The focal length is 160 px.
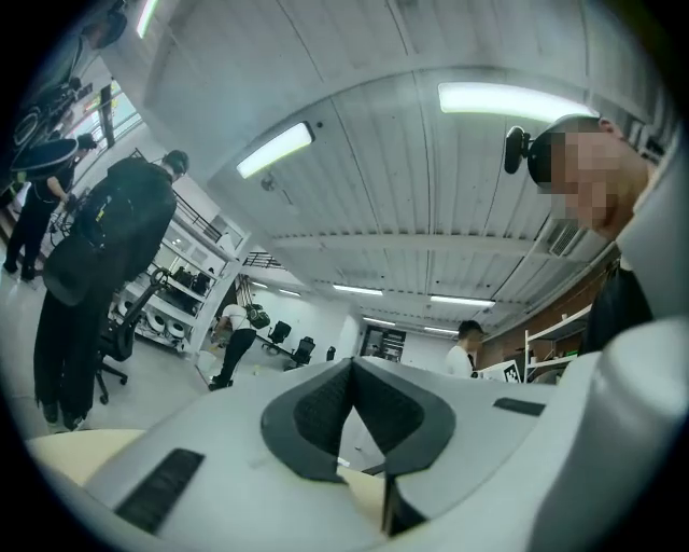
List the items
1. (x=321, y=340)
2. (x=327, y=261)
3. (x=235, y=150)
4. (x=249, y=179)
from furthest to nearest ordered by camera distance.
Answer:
(x=321, y=340) > (x=327, y=261) > (x=249, y=179) > (x=235, y=150)

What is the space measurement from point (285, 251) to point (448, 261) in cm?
354.9

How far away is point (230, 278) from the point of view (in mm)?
2753

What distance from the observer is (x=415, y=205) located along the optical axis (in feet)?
5.876

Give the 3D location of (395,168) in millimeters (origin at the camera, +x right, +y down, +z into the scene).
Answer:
(487, -1069, 1474)

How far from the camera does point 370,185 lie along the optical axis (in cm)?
175.0

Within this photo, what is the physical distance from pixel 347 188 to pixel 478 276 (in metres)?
2.642

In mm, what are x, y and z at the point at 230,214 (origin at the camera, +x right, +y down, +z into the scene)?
(-2305, -1150, 2689)

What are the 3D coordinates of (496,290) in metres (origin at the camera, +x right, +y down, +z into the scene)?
(2.972, 0.363, 2.576)

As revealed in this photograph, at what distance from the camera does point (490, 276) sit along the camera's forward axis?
91.39 inches

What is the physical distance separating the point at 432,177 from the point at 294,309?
529.1cm

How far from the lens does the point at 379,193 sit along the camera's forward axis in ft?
5.932

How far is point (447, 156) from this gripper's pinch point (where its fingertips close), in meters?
1.795

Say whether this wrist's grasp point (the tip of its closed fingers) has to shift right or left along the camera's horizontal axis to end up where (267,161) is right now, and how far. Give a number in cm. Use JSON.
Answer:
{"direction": "left", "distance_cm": 83.1}

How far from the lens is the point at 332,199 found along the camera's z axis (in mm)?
2115

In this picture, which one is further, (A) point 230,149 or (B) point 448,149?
(A) point 230,149

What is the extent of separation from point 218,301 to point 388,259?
3.294m

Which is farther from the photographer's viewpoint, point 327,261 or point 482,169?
point 327,261

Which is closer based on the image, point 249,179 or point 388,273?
point 249,179

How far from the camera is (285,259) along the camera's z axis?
4.007 meters

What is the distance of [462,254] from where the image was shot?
2176 millimetres

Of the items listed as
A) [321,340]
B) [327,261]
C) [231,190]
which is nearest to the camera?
[231,190]

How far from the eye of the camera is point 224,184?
7.601 feet

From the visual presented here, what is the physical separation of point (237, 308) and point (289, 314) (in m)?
3.495

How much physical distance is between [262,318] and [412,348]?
15.429 ft

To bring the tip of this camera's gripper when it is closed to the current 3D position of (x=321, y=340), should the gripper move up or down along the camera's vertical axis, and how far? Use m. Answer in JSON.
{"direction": "down", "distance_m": 2.014}

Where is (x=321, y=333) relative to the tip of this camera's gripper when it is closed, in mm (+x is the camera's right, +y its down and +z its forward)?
(-837, 1834, 4682)
